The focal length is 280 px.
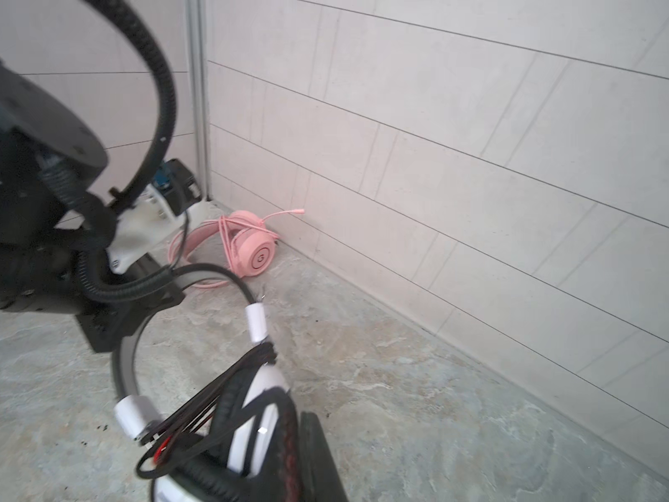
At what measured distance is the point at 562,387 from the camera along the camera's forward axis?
0.57m

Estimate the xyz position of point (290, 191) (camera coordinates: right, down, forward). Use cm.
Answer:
(-11.5, -13.6, 70.4)

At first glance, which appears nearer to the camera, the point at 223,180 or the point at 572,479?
the point at 572,479

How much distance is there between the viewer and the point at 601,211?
1.482 feet

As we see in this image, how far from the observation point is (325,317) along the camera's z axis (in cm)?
58.9

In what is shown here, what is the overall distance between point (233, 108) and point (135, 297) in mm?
639

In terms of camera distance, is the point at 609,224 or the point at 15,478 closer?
the point at 15,478

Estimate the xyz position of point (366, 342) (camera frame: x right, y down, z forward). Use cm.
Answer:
(5.8, 17.4, 56.7)

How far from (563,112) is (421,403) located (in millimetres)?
449

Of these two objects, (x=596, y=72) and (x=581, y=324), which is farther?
(x=581, y=324)

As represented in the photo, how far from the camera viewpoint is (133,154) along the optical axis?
625mm

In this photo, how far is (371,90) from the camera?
527 mm

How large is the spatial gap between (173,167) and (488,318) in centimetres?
59.7

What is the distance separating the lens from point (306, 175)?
0.67 m

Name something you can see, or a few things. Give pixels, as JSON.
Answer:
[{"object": "black cable", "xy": [213, 398]}]

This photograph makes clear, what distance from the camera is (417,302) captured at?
652 millimetres

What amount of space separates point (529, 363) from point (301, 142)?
0.62 metres

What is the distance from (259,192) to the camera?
75.4cm
